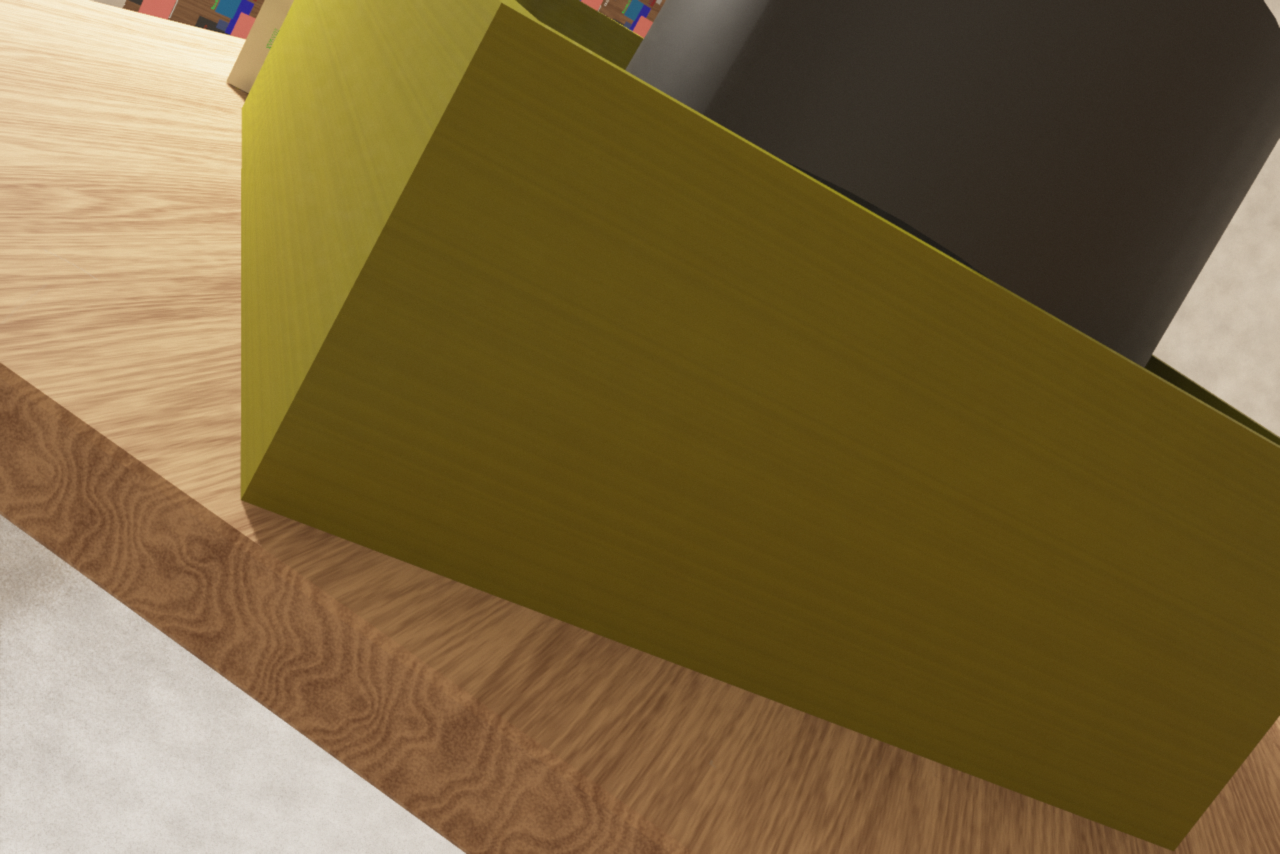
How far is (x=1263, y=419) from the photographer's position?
2.884 metres

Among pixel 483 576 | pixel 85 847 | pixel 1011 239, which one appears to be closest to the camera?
pixel 483 576

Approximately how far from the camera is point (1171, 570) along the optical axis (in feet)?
1.266

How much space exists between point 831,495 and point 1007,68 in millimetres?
128

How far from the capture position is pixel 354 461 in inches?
12.35

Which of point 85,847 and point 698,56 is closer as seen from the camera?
point 698,56

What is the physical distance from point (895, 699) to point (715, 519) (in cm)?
8.0

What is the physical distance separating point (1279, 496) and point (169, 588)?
285 mm

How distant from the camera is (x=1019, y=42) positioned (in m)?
0.381

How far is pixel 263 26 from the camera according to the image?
68.8 centimetres

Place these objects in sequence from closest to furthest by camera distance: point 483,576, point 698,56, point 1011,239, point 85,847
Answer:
point 483,576, point 1011,239, point 698,56, point 85,847

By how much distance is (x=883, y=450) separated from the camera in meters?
0.347

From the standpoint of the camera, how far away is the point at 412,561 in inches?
12.89

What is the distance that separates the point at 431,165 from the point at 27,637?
157.5 cm

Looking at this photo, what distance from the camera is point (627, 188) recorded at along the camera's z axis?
0.995 feet

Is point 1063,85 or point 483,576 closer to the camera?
point 483,576

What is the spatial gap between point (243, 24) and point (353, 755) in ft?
10.745

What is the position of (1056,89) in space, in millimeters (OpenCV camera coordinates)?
(112, -91, 382)

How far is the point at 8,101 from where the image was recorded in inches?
18.87

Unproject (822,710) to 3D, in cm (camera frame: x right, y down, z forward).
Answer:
(4.8, 7.5, 37.6)

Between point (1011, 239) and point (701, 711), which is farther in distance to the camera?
point (1011, 239)

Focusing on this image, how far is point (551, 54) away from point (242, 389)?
131mm

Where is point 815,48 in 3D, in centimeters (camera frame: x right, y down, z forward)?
(4.8, -10.4, 39.0)
